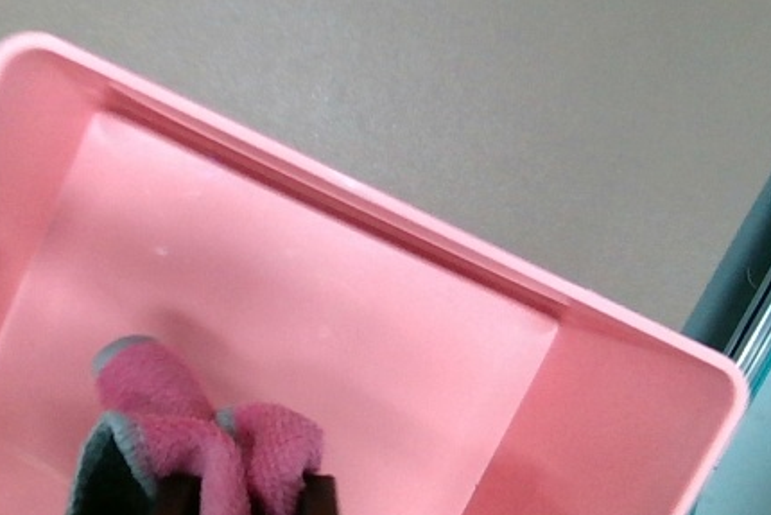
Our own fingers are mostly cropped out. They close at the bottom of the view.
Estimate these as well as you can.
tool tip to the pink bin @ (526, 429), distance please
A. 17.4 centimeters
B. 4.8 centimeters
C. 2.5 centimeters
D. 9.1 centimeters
A. 17.4 centimeters
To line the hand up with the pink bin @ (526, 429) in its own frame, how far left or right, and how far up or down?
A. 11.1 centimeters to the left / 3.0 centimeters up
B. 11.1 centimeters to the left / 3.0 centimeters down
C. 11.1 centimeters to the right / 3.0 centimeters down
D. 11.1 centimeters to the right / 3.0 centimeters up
C. 11.1 centimeters to the right / 3.0 centimeters down
